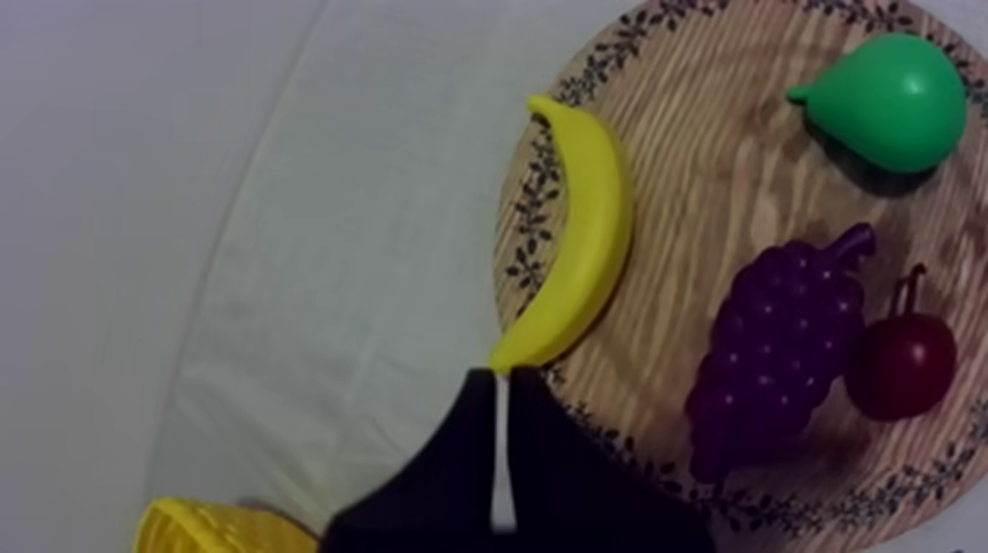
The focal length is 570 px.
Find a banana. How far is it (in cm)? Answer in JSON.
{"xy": [557, 318], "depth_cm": 29.2}
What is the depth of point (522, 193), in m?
0.34
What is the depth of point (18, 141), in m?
0.33
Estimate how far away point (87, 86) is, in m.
0.36
